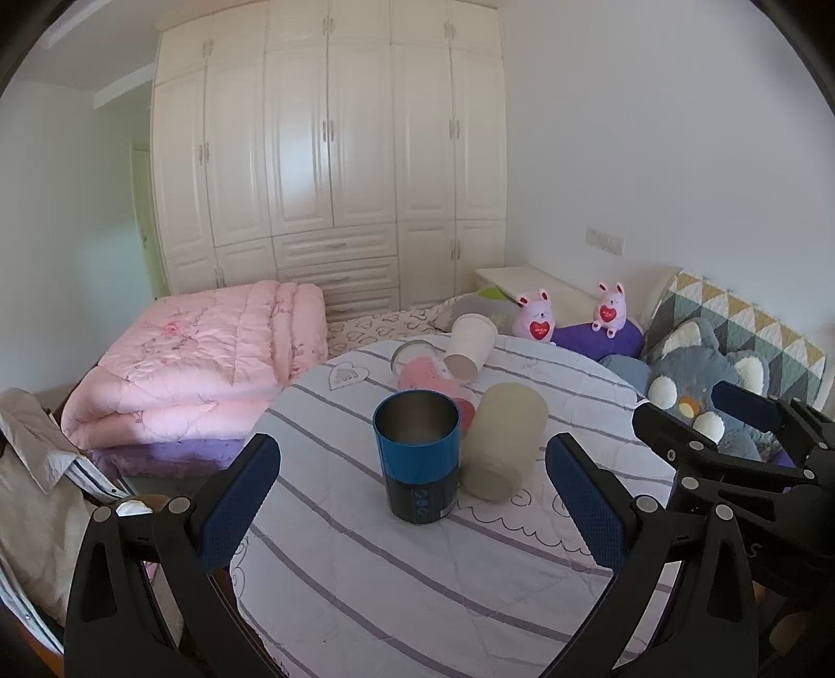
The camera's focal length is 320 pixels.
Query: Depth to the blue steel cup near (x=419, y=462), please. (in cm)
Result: 20.7
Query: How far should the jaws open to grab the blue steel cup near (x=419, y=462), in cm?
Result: 5.8
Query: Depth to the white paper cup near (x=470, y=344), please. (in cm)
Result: 42.8
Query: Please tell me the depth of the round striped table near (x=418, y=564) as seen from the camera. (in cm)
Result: 21.0
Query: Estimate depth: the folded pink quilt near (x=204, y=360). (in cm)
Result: 78.4
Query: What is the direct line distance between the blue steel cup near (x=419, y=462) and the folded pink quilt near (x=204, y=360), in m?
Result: 0.830
